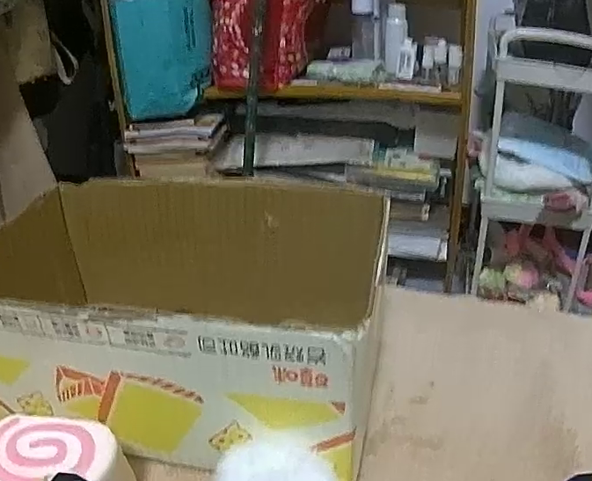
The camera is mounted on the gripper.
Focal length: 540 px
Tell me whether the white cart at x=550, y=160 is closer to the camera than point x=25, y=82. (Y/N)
Y.

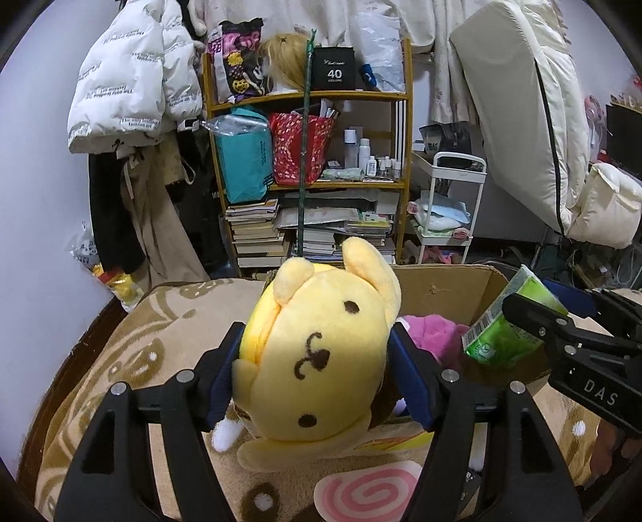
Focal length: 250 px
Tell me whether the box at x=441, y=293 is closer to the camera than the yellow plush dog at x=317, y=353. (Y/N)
N.

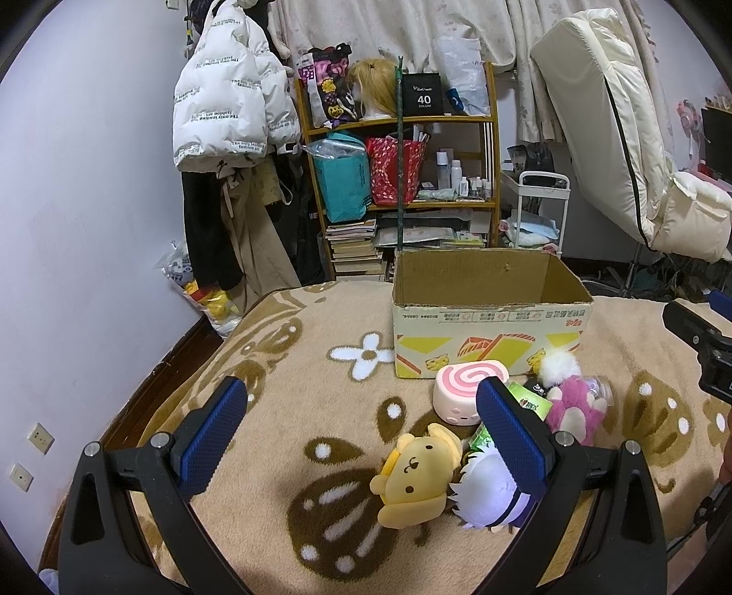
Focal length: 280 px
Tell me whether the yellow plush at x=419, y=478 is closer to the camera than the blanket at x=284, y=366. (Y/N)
Y.

